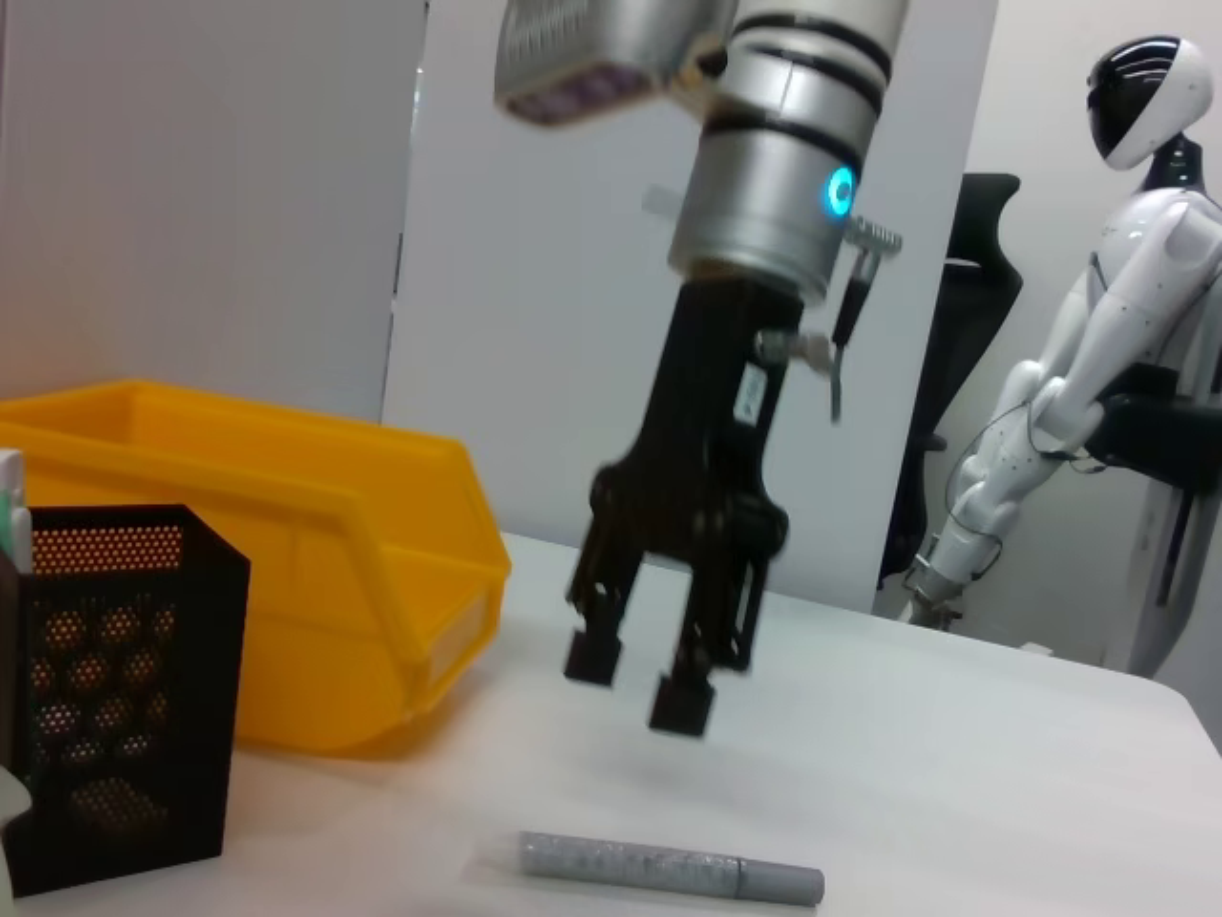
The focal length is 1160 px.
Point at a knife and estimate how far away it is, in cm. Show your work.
Pixel: (671, 872)
Endpoints: (519, 852), (824, 888)
Apparent span = √((824 - 519)² + (888 - 852)²) = 307 px
Real span ≈ 11.5 cm
Depth = focal length · real span / apparent span = 1160 · 11.5 / 307 = 43.5 cm
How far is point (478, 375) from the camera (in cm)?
90.1
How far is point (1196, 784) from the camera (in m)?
0.611
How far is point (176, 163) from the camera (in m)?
0.622
